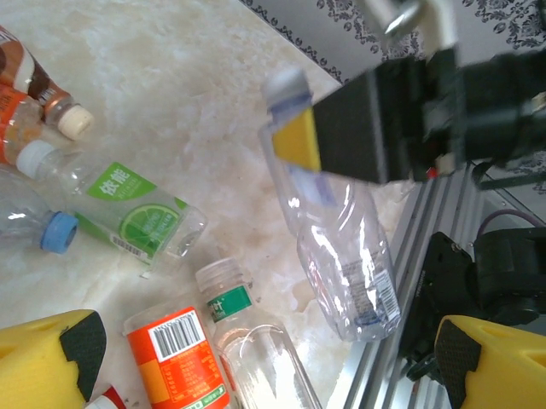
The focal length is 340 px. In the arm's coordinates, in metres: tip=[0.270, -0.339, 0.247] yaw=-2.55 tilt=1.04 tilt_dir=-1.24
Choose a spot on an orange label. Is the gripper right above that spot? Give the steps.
Orange label: at (177, 364)
Going straight down, the gripper lands at: (168, 372)
Offset right in the picture ~ 0.005 m
Offset up in the picture ~ 0.006 m
Picture right, in the arm's axes = (cos(yaw), sin(yaw)) = (cos(-2.55), sin(-2.55)) = (-0.830, -0.558)
Picture up, in the arm's axes = (-sin(yaw), cos(yaw)) = (0.558, -0.830)
Move = offset right * picture right + offset up * picture up = 0.005 * (-0.830, -0.558) + 0.006 * (0.558, -0.830) = (-0.001, -0.008) m
Target = tip + move = (0.270, -0.339) + (-0.001, -0.008) = (0.269, -0.347) m
Length of the move = sqrt((-0.001)**2 + (-0.008)**2) = 0.008 m
Lined up (within 0.02 m)? 0.008 < 0.02, so yes
